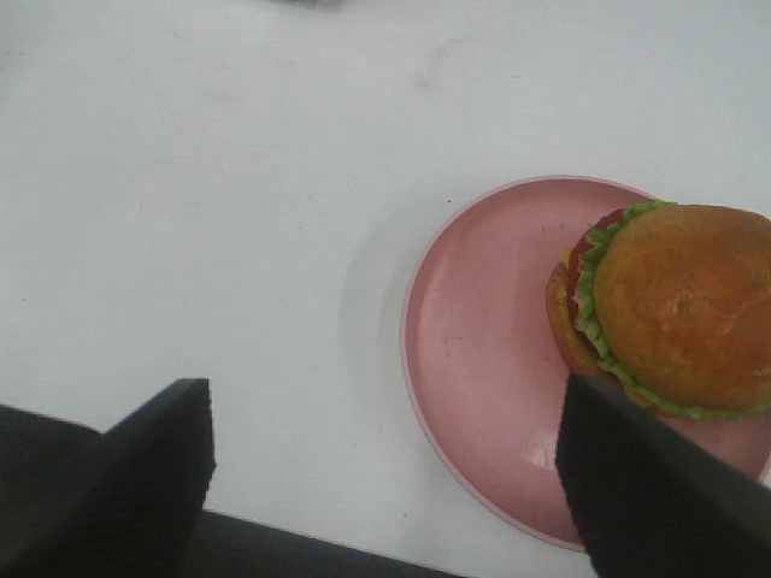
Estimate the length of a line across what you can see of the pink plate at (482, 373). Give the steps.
Physical span: about 18.9 cm
Edge pixels: (479, 499), (540, 177)
Apparent span = sqrt((540 - 479)^2 + (499 - 177)^2) = 328 px
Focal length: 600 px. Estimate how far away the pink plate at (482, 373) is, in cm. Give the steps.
Distance = focal length * physical span / apparent span = 600 * 18.9 / 328 = 34.6 cm
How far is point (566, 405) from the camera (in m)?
0.12
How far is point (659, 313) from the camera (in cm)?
26.2
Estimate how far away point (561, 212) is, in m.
0.38
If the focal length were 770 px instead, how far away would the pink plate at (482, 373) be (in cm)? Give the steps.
Distance = focal length * physical span / apparent span = 770 * 18.9 / 328 = 44.4 cm
